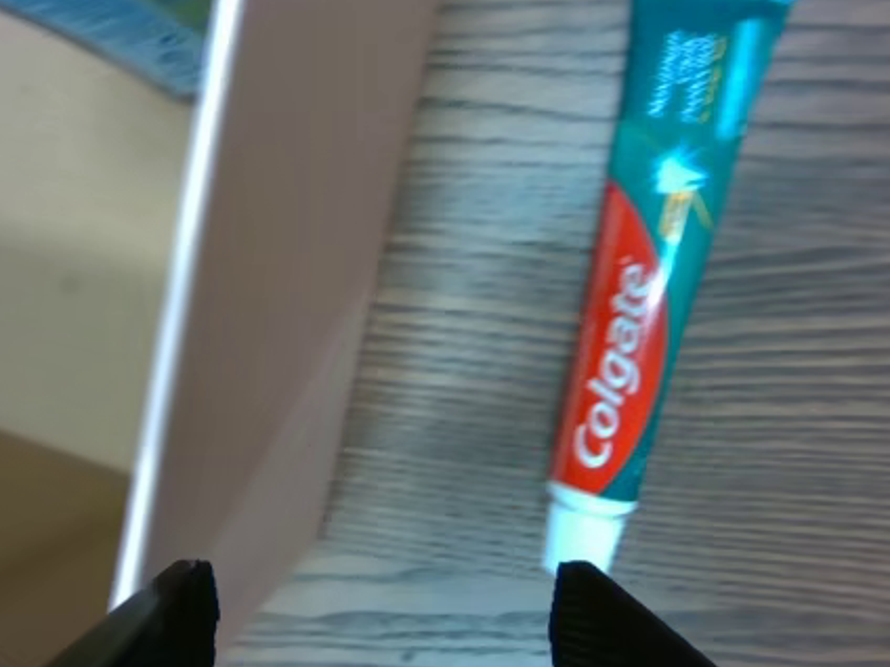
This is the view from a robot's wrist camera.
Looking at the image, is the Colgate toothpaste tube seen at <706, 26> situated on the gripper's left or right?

right

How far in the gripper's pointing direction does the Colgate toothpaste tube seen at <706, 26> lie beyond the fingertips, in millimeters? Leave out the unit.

97

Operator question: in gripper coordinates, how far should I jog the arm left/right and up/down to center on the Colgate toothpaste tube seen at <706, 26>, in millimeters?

right 75, up 75

